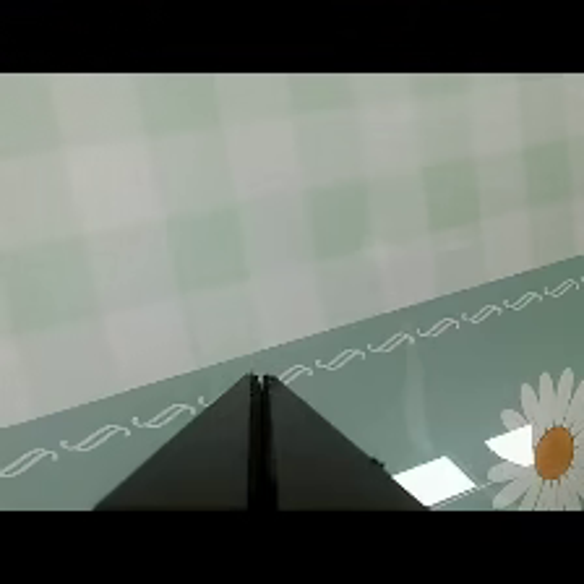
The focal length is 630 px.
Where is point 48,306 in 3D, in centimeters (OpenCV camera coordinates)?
(-10.3, 0.2, 28.9)

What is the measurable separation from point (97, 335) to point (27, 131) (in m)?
0.097

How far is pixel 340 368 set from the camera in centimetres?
35.5

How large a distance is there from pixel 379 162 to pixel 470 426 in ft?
0.581

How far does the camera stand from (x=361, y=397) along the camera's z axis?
36.3 cm

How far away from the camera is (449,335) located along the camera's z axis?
38.3 centimetres

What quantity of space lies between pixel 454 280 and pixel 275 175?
13.3 centimetres

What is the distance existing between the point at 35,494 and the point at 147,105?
0.191 m

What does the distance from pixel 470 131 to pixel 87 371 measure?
0.842ft

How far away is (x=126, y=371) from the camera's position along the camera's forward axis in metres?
0.307

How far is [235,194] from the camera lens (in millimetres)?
319

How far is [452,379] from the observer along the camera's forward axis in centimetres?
38.8

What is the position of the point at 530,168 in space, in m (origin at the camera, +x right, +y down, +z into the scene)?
(0.162, -0.084, 0.393)

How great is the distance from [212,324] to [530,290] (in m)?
0.215

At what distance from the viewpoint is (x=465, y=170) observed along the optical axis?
0.374m

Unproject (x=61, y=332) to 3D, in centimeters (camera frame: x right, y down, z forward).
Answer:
(-9.8, 1.4, 29.2)

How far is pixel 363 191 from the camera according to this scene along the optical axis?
34.8 centimetres

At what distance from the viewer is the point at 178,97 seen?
0.988ft
